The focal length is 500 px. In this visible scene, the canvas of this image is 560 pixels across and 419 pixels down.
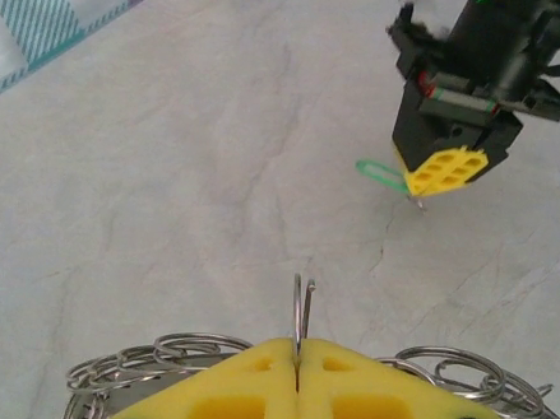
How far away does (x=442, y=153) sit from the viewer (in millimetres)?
292

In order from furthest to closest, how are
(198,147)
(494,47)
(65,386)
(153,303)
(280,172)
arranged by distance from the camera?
(198,147), (280,172), (153,303), (65,386), (494,47)

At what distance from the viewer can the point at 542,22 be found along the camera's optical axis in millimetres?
236

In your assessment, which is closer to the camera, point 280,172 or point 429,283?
point 429,283

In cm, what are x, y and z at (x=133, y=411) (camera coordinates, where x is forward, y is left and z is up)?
(6.8, 1.9, -2.7)

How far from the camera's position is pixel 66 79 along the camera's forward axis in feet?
1.88

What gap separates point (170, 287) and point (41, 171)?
0.651 ft

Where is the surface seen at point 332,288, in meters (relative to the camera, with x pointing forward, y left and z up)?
(0.362, -0.038, -0.056)

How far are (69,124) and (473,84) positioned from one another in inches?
16.25

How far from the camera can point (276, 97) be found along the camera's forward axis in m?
0.51

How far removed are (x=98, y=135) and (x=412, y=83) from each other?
1.126 feet

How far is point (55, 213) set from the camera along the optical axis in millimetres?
439

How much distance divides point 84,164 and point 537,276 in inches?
15.64

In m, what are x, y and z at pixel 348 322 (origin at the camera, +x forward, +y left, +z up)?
(0.344, -0.047, -0.077)

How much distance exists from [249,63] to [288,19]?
98mm

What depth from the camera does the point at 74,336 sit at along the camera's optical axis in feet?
1.19

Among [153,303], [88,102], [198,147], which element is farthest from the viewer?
[88,102]

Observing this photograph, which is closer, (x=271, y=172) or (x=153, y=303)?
(x=153, y=303)

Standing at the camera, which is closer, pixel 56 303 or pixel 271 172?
pixel 56 303

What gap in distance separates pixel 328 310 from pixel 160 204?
0.17 m

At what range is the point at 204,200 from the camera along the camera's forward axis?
43.0cm

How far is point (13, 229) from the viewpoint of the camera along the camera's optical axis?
1.418 ft

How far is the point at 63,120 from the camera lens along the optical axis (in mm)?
524
